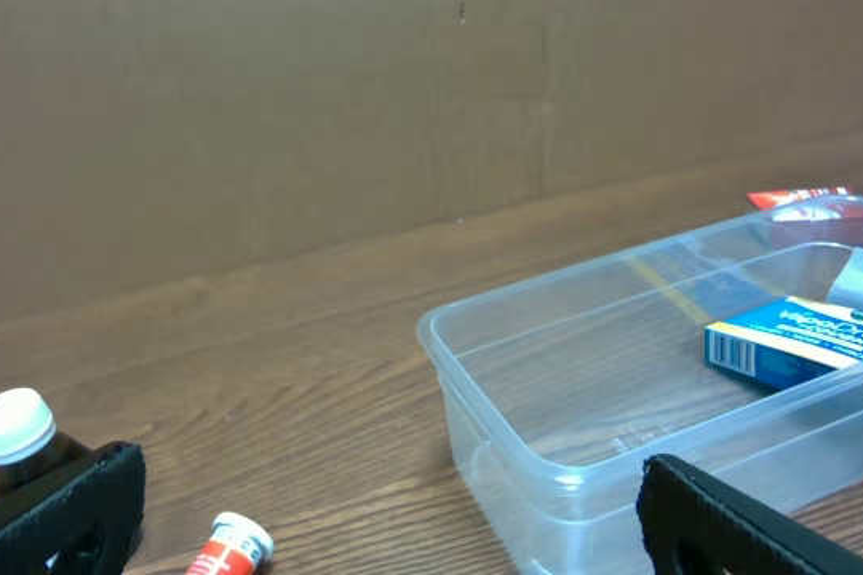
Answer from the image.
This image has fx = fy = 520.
How much more forward travel do the fingers need to be level with the blue box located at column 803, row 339?
=> 20.0cm
What side-to-side motion aligns the claw with the blue box?
=> Right: 25.3cm
